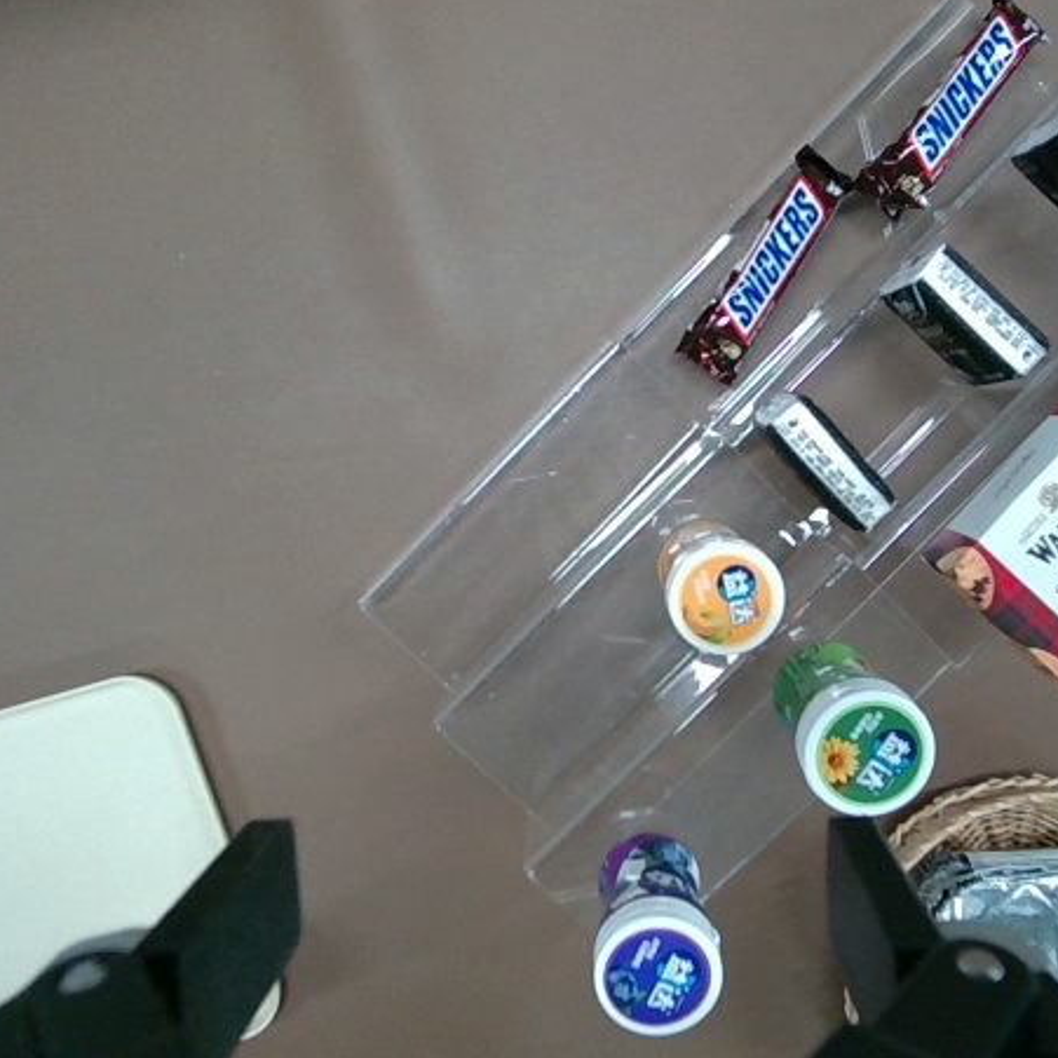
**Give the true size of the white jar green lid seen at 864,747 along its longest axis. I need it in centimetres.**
8.1

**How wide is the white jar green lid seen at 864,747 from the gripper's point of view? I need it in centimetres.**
5.0

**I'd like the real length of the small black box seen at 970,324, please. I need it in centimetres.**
7.3

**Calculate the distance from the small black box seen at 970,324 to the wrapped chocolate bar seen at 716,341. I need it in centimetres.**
14.1

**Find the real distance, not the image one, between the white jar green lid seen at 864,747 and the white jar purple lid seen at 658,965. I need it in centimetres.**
13.4

